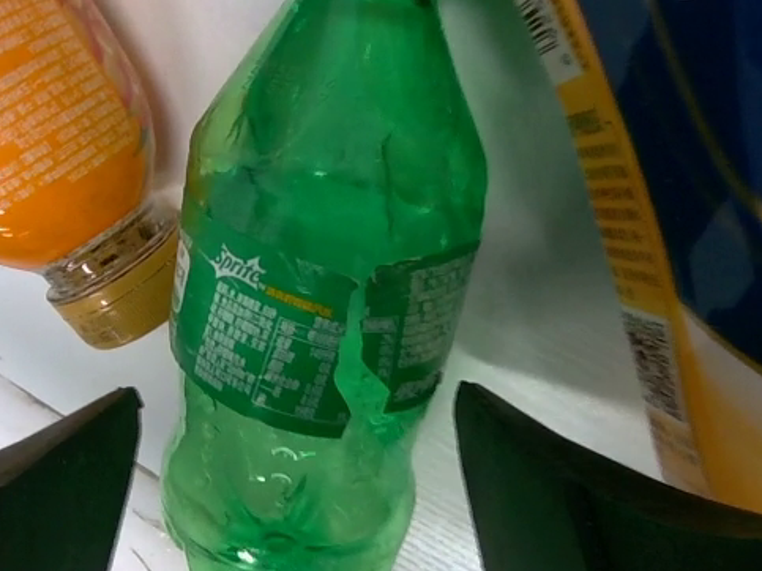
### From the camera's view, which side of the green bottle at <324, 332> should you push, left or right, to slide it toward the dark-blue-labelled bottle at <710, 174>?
left

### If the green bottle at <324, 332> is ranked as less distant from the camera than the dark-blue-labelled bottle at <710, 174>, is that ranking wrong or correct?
wrong

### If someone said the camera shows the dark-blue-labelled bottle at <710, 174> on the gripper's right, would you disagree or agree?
agree

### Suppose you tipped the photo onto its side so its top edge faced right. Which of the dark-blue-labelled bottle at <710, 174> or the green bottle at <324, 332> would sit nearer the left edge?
the green bottle

